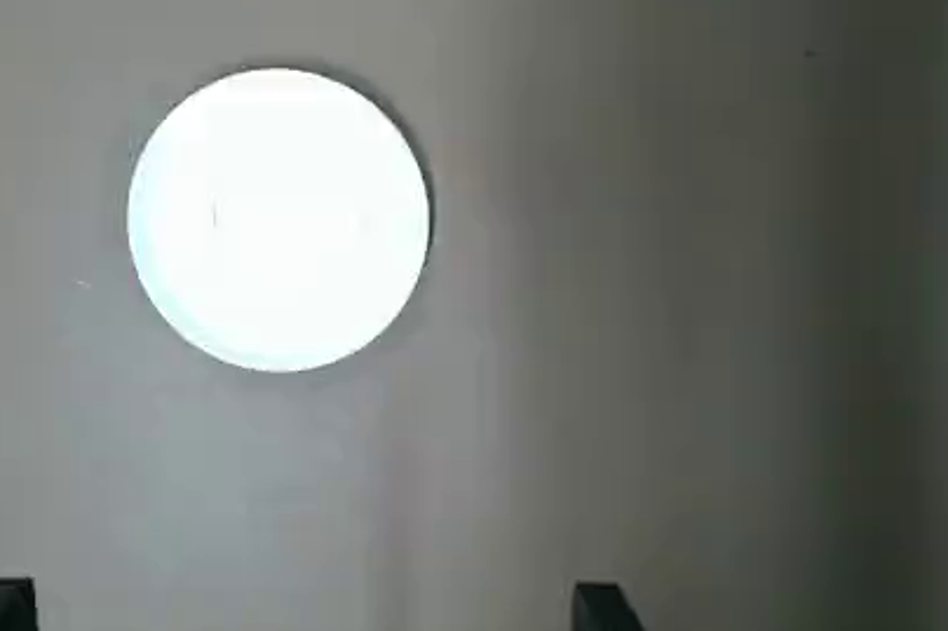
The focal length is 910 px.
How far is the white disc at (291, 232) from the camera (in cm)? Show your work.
Real size ≈ 18.8 cm
Opposite edges: (171, 112), (386, 328)
Size in the image = √((386 - 171)² + (328 - 112)²) = 305 px
Depth = focal length · real size / size in the image = 910 · 18.8 / 305 = 56.1 cm
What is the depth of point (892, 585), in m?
0.594
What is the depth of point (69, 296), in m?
0.588
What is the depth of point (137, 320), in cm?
58.9
